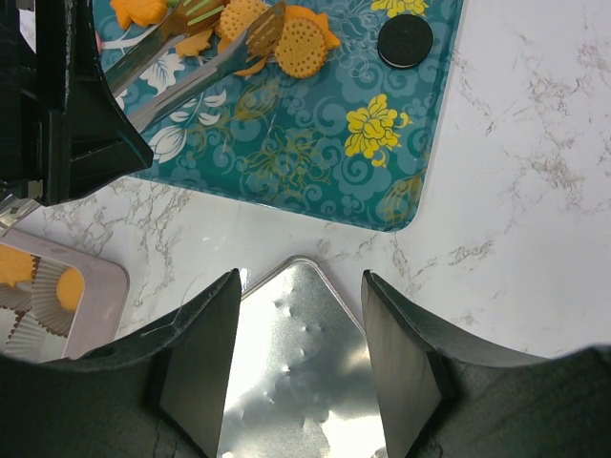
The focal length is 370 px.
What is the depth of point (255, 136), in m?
0.340
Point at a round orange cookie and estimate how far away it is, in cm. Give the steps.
Position in the image: (302, 47)
Endpoints: (292, 75), (312, 22)
Apparent span = √((312 − 292)² + (75 − 22)²) = 57 px
True span ≈ 4.6 cm
Distance = focal length × true span ÷ apparent span = 370 × 4.6 ÷ 57 = 29.9 cm
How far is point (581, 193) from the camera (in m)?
0.299
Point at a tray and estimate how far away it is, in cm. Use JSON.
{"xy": [262, 138], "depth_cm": 33.9}
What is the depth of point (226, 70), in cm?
27.7
